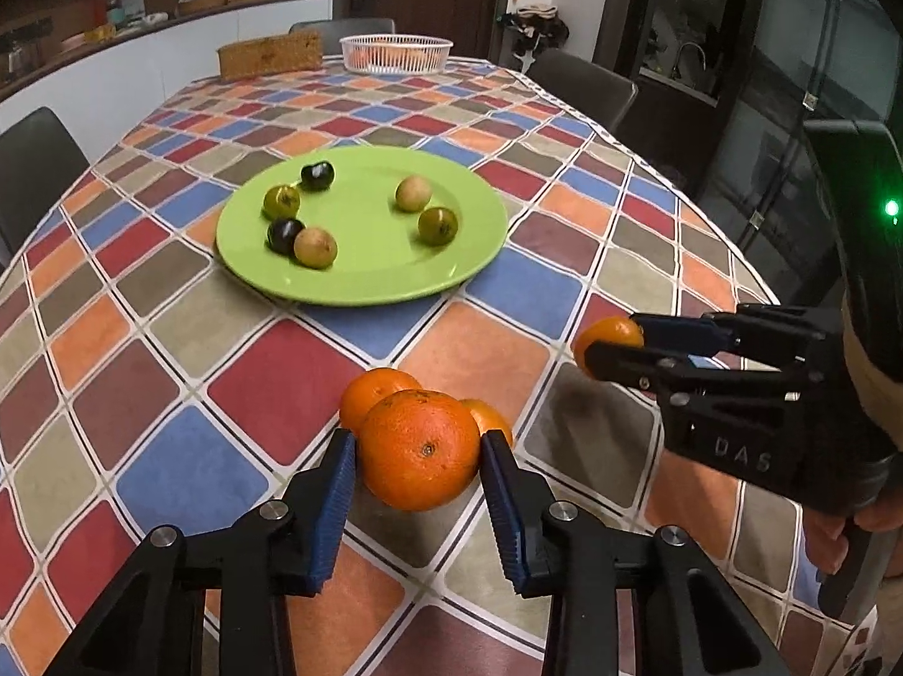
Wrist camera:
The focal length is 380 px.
The width across the small orange @ column 420, row 440 works out to 0.037 m.
The distance of the green plate @ column 382, row 263 from the small orange @ column 420, row 440 is about 0.164 m.
In this image, the depth of the white basket @ column 385, row 53 is roughly 0.635 m.
Of the green plate @ column 382, row 263 and the small orange @ column 420, row 440, the lower depth value goes to the small orange.
